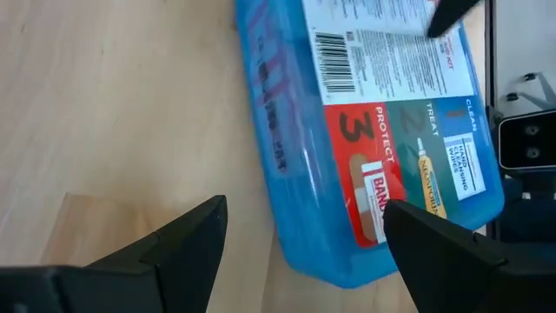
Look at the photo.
Q1. Camera distance of the surface at 346,91?
A1. ~114 millimetres.

Q2. How much farther away does the surface at 172,152 sit than the surface at 412,271?
A2. ~33 millimetres.

Q3. Which is nearest the camera out of the surface at 444,191 and the surface at 23,193?
A3. The surface at 23,193.

Q4. Estimate the distance between the camera and the surface at 301,236.
A4. ~115 millimetres.

Q5. camera to the surface at 449,188 distance pls
A5. ~134 millimetres.

Q6. The surface at 412,271 and the surface at 23,193: distance?
A6. ~131 millimetres.

